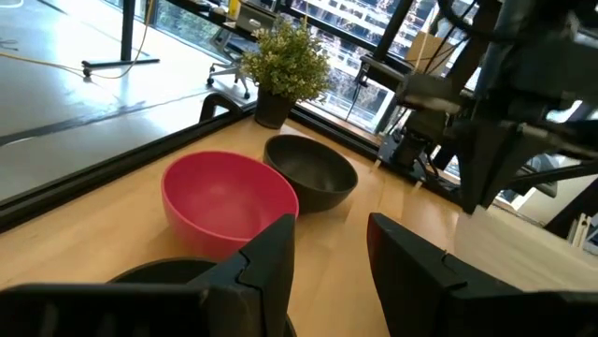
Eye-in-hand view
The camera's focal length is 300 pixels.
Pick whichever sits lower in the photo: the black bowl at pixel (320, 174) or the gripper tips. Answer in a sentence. The gripper tips are lower in the photo.
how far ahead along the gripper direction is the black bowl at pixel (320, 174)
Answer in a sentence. Looking down the gripper's axis, the fingertips are behind the black bowl at pixel (320, 174) by 15.8in.
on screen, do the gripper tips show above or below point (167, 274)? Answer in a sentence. In the 2D image, the gripper tips are above point (167, 274).
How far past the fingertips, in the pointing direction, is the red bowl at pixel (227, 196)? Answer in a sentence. Looking down the gripper's axis, the fingertips are behind the red bowl at pixel (227, 196) by 10.4in.
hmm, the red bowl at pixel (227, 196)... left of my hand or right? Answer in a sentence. With respect to the fingers, the red bowl at pixel (227, 196) is located on the left.
